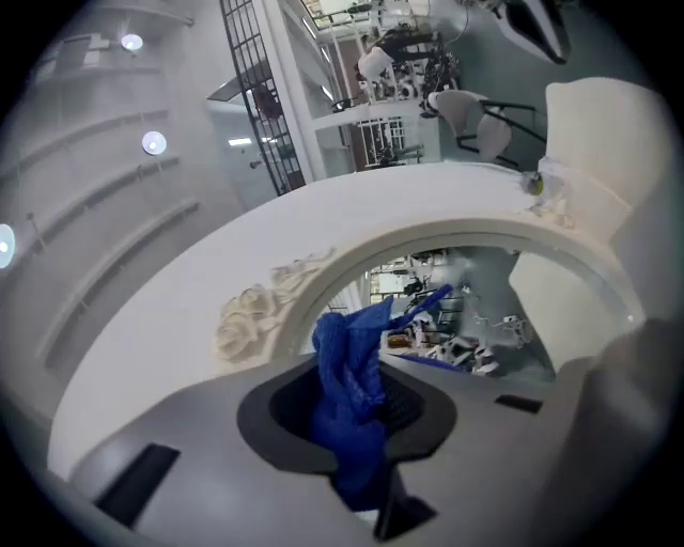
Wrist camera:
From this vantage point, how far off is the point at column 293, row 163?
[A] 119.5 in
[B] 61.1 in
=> A
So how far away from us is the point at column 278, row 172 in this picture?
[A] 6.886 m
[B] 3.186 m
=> B
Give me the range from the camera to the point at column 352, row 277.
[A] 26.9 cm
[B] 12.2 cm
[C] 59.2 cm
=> A
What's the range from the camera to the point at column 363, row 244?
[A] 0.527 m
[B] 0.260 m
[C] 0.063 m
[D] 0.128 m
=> B
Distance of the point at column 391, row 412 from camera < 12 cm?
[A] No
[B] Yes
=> B
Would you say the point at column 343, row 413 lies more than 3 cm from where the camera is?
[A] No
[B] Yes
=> B
